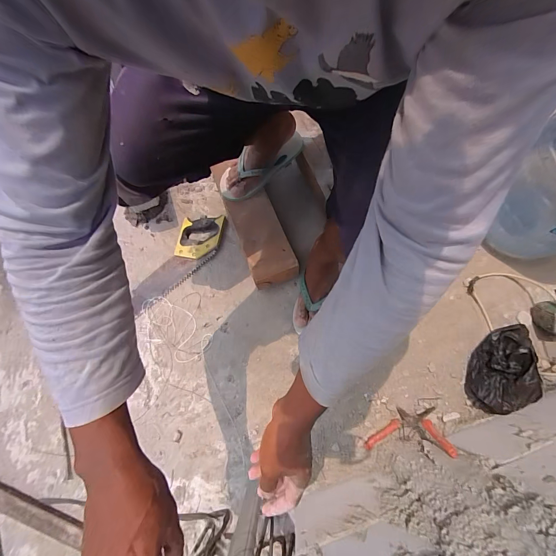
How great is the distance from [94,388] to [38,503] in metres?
0.63

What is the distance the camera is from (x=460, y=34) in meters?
0.16

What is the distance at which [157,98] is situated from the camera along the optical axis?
0.40m

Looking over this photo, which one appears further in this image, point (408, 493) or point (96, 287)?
point (408, 493)

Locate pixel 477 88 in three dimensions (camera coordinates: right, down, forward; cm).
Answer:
(11.1, -10.5, 16.7)

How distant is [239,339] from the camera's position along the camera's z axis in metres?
0.77

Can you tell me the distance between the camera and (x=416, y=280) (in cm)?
25.0

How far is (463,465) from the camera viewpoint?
1.639ft

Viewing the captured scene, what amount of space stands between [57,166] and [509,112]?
12.52 inches

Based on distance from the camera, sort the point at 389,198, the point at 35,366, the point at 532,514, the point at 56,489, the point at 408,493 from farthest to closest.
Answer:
the point at 35,366, the point at 56,489, the point at 408,493, the point at 532,514, the point at 389,198

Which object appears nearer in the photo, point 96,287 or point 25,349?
point 96,287

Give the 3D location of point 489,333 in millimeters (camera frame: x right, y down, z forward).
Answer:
(526, 138, 748)

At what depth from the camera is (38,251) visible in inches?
10.83

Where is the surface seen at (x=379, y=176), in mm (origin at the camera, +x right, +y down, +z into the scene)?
(86, -86, 254)

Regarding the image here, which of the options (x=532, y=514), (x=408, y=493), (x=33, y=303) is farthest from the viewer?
(x=408, y=493)

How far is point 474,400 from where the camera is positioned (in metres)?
0.70

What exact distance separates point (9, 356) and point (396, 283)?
0.93 m

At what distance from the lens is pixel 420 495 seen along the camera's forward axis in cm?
46.3

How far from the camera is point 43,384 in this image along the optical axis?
724mm

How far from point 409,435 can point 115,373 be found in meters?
0.62

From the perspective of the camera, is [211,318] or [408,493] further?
[211,318]

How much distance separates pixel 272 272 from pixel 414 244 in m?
0.51

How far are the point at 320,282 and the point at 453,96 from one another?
57.5 centimetres
